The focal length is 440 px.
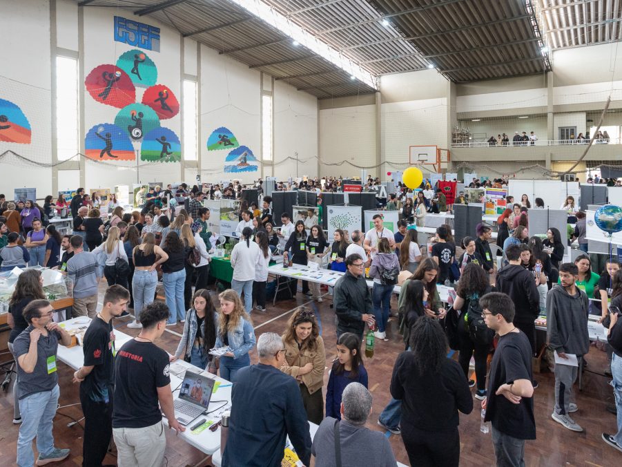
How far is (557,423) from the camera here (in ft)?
13.1

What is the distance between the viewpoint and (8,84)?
1380 cm

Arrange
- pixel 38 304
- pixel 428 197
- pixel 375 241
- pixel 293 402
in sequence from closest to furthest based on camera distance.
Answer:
1. pixel 293 402
2. pixel 38 304
3. pixel 375 241
4. pixel 428 197

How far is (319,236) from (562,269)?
4.30m

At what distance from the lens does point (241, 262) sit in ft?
20.9

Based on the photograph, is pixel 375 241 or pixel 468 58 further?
pixel 468 58

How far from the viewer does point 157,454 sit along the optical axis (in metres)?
2.61

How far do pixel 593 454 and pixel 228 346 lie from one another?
306cm

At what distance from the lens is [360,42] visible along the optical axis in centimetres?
2084

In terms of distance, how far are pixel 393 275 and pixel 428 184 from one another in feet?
36.6

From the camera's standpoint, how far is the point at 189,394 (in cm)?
311

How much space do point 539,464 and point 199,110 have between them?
19281 mm

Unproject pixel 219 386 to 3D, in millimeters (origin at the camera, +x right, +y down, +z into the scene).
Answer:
(-701, 1174, 3380)

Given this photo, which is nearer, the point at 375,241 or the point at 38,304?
the point at 38,304

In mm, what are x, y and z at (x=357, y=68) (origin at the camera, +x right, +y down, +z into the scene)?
(2611, -9184, 24573)

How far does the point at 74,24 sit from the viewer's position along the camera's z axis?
1537cm

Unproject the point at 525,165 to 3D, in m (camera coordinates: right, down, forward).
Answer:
(11.12, -3.53, 22.88)

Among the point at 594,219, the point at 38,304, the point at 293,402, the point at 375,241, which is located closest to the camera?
the point at 293,402

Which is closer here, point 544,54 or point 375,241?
point 375,241

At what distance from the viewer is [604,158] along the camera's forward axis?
20.4 m

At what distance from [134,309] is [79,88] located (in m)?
12.2

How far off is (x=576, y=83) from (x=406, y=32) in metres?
10.6

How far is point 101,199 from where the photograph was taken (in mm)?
14775
